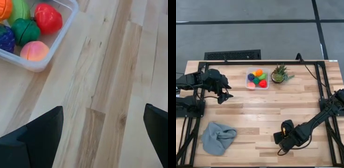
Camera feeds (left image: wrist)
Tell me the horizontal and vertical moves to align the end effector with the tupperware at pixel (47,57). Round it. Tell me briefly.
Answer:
Shift it 8 centimetres to the left and 2 centimetres up.
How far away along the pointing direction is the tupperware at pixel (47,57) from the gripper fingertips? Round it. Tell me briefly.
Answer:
Roughly 14 centimetres.
